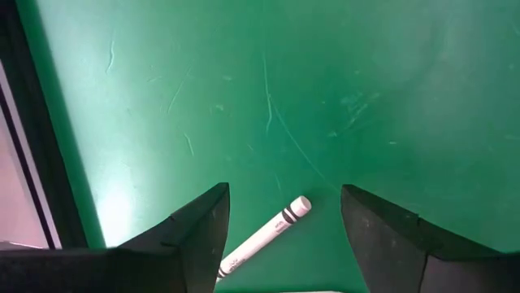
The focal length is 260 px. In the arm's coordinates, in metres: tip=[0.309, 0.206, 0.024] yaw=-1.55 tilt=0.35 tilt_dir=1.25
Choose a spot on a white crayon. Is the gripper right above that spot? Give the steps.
White crayon: at (288, 216)
Going straight down, the gripper lands at: (300, 174)
Gap right in the image: about -0.006 m
Gap up in the image: about -0.025 m
Image right, in the arm's axes = (cos(yaw), sin(yaw)) = (cos(-1.55), sin(-1.55)) = (0.021, -1.000)
Image up, in the arm's axes = (-sin(yaw), cos(yaw)) = (1.000, 0.021)
Move = gap right * image right + gap up * image up = -0.006 * (0.021, -1.000) + (-0.025) * (1.000, 0.021) = (-0.025, 0.005) m
Target = tip + move = (0.309, 0.206) + (-0.025, 0.005) = (0.284, 0.211) m
Length of the move = sqrt((-0.025)^2 + 0.005^2) = 0.025 m
Lined up (within 0.02 m)? 0.025 >= 0.02, so no
